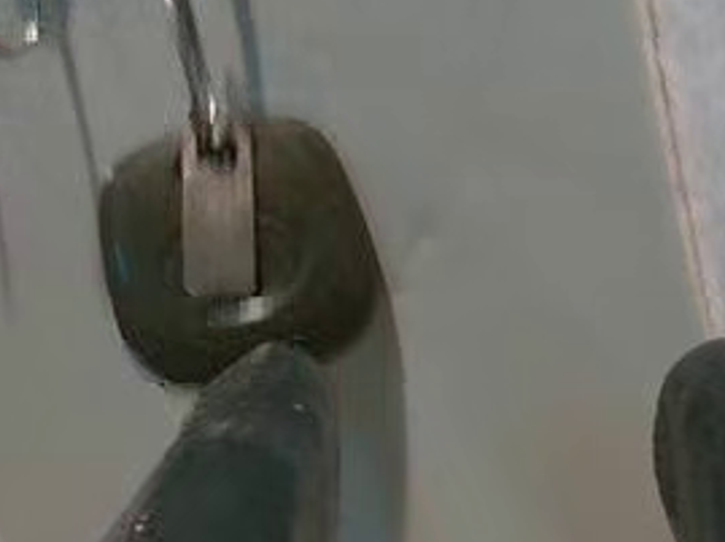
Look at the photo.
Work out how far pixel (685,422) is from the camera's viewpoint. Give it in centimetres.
roughly 9.5 centimetres
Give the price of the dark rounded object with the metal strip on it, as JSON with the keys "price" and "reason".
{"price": null, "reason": "The photo doesn't show what the object costs, so I can't tell."}
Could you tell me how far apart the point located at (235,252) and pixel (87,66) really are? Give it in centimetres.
roughly 6.8 centimetres
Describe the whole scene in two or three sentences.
A dark, rounded object with a flat metal strip and a thin, shiny metal piece attached at its top lies on a plain grey surface. Two dark gripper fingers reach in from the bottom of the view, and the left one overlaps the object's lower edge. A lighter area bounded by a thin brownish line runs along the upper right, and the image is rather blurry.
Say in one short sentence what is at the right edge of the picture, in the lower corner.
It is a dark, rounded tip that looks like one of the gripper's fingers.
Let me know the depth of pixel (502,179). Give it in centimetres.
roughly 11.2 centimetres
